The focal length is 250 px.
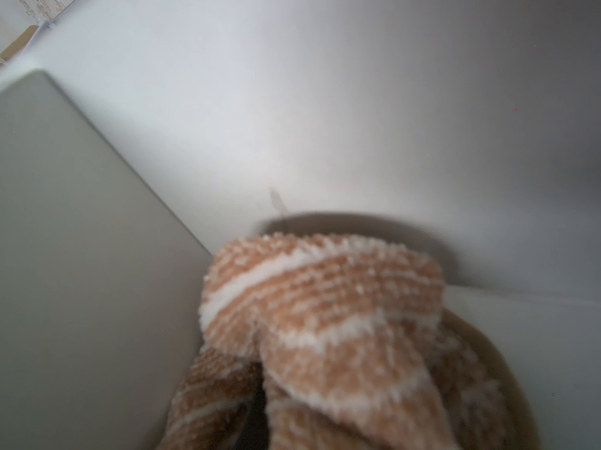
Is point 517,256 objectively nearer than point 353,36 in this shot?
No

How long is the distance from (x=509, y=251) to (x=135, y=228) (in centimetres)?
10.4

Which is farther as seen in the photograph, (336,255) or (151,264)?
(151,264)

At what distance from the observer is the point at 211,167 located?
66 mm

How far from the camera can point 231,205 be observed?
76mm

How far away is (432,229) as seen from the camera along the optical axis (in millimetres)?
66

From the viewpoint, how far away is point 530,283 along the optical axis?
74mm

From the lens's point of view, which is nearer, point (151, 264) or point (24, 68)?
point (24, 68)

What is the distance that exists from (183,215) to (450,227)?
7.9 centimetres

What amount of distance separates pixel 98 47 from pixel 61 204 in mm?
36

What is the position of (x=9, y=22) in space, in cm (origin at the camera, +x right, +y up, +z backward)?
(-46.7, 30.3, -36.4)

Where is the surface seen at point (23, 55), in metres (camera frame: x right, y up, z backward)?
(-0.067, 0.038, -0.056)

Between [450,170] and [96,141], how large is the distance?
88 millimetres

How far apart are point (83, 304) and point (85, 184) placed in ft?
0.105

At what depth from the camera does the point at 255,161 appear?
0.062 metres

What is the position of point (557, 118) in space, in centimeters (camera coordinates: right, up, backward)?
(4.1, 1.6, -4.4)

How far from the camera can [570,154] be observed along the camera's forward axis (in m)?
0.047

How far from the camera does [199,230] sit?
8.7 centimetres

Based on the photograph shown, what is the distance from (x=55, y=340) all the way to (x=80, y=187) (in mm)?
39

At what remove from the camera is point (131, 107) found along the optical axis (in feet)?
0.195

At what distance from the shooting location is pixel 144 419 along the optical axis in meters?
0.074
